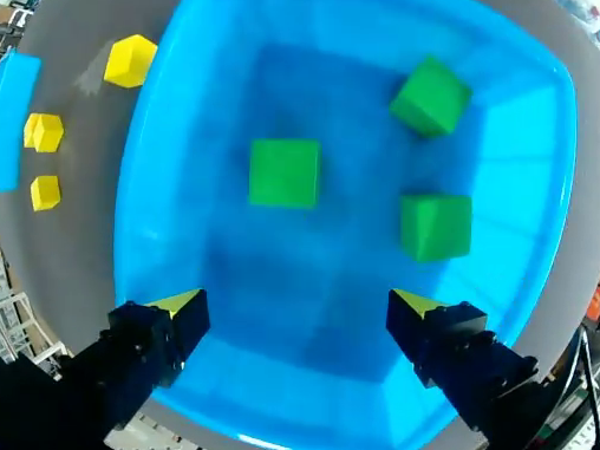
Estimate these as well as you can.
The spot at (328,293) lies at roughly 145 millimeters from the camera.
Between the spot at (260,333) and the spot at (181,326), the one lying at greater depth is the spot at (260,333).
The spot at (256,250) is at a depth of 146 millimeters.
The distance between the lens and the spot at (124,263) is 86 millimeters.
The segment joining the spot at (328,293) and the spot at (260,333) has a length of 57 millimeters.
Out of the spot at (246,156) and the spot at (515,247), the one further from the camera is the spot at (246,156).
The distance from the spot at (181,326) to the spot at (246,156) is 95 millimeters.
